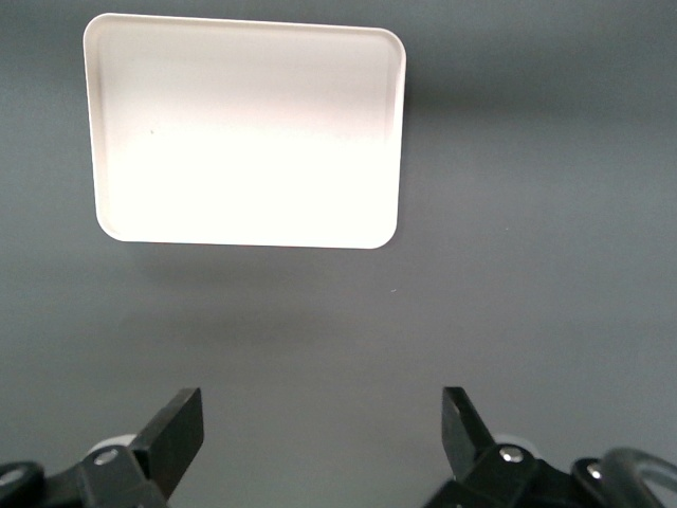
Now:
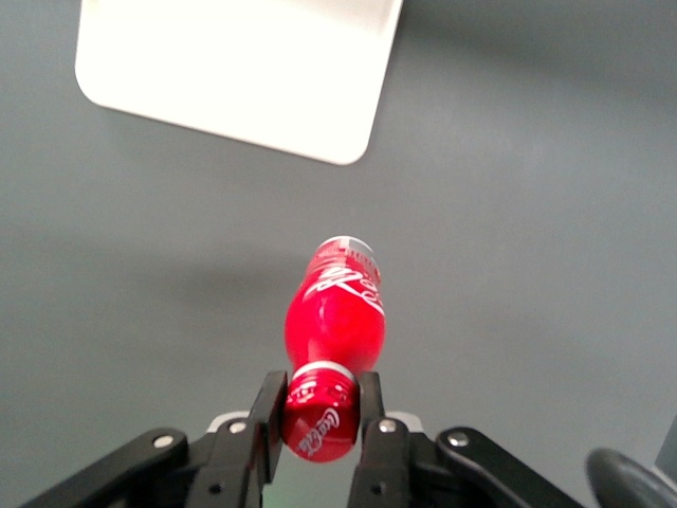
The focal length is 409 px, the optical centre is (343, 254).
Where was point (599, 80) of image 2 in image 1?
[612, 114]
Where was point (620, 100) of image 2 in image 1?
[636, 128]
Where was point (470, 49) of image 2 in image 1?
[480, 111]
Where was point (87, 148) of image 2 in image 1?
[122, 286]
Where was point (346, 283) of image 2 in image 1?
out of view
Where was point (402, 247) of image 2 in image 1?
[448, 312]
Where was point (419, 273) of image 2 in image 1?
[469, 333]
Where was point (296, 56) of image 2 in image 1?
[311, 155]
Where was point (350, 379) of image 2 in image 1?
moved
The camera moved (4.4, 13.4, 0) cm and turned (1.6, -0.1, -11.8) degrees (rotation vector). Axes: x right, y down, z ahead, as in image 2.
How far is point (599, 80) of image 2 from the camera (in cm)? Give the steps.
Same point in image 1: (612, 114)
Lens distortion: small
With the camera's turn undone = (612, 114) rotated by (-1.6, 0.1, 11.8) degrees = (633, 184)
Disparity in y = 184 - 80 = 104 px
Pixels from centre = 184 - 254 = -70 px
Depth = (focal length * move down - pixels from centre * move ahead) / disparity = (409 * 13.4 - (-70) * 0) / 104 = (5480.6 - 0) / 104 = 5480.6 / 104 = 52.7 cm
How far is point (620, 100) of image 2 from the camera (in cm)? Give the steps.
Same point in image 1: (636, 128)
Lens distortion: small
With the camera's turn undone = (636, 128) rotated by (-1.6, 0.1, 11.8) degrees = (654, 202)
Disparity in y = 202 - 100 = 102 px
Pixels from centre = 202 - 254 = -52 px
Depth = (focal length * move down - pixels from centre * move ahead) / disparity = (409 * 13.4 - (-52) * 0) / 102 = (5480.6 - 0) / 102 = 5480.6 / 102 = 53.7 cm
